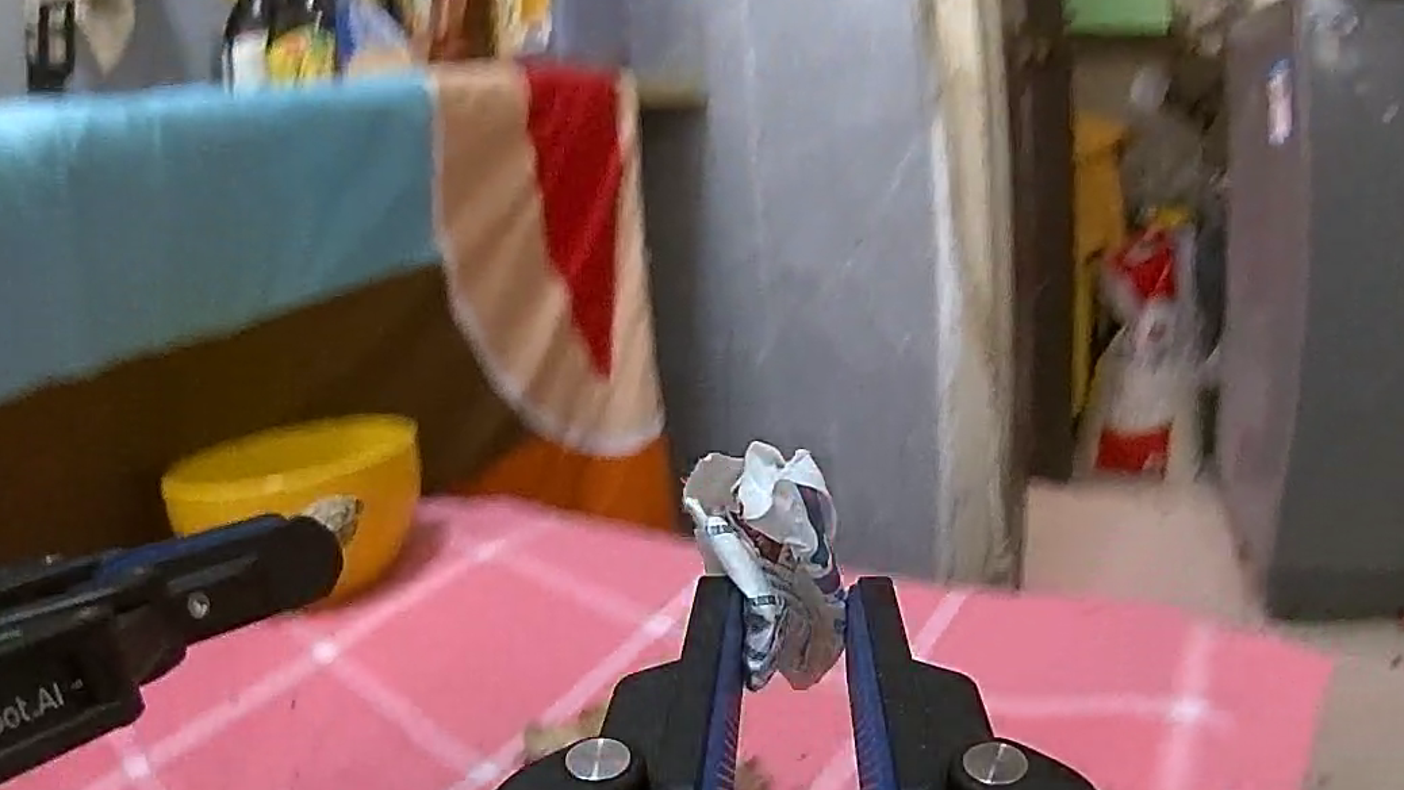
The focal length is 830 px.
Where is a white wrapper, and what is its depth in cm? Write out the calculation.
Location: (763, 510)
Edge pixels: (743, 458), (818, 678)
Size in pixels = √((818 − 743)² + (678 − 458)²) = 232 px
Real size ≈ 3.7 cm
Depth = focal length × real size ÷ size in pixels = 830 × 3.7 ÷ 232 = 13.2 cm
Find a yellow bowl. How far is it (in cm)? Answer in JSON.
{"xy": [230, 493], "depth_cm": 29.5}
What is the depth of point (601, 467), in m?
0.611
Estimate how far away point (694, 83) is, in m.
0.716
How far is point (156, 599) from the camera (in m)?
0.107
